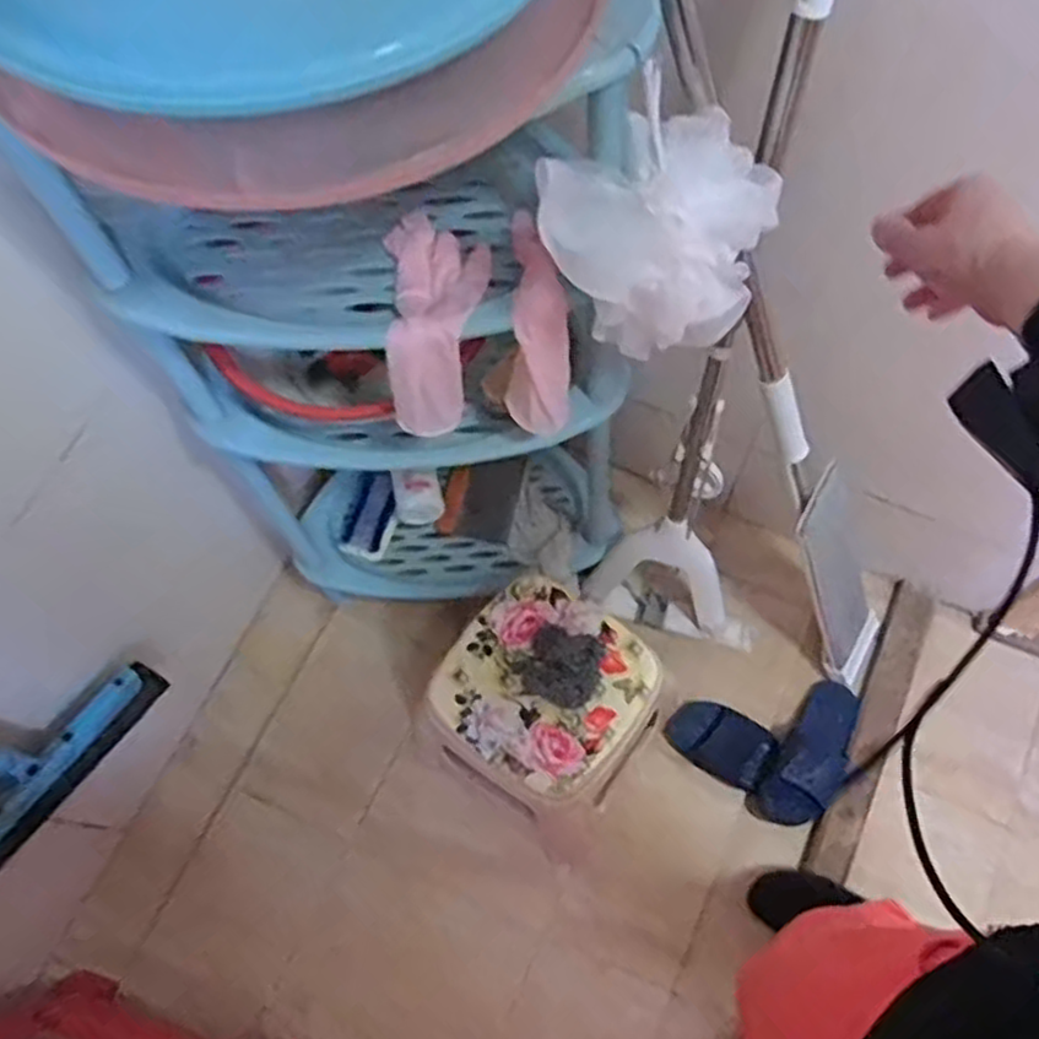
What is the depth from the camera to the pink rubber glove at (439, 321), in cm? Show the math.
Opposite edges: (423, 212), (426, 437)
Real size parallel to the image plane ≈ 20.7 cm
Apparent size = sqrt((426 - 423)^2 + (437 - 212)^2) = 225 px
Focal length ≈ 850 px
Depth = focal length * real size / apparent size = 850 * 20.7 / 225 = 78.2 cm
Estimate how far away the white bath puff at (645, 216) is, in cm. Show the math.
Opposite edges: (651, 100), (651, 356)
Real size parallel to the image plane ≈ 19.2 cm
Apparent size = 356 - 100 = 256 px
Depth = focal length * real size / apparent size = 850 * 19.2 / 256 = 63.8 cm
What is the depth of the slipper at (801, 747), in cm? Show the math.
Opposite edges: (851, 690), (777, 825)
Real size parallel to the image plane ≈ 22.6 cm
Apparent size = sqrt((851 - 777)^2 + (825 - 690)^2) = 154 px
Depth = focal length * real size / apparent size = 850 * 22.6 / 154 = 124.7 cm
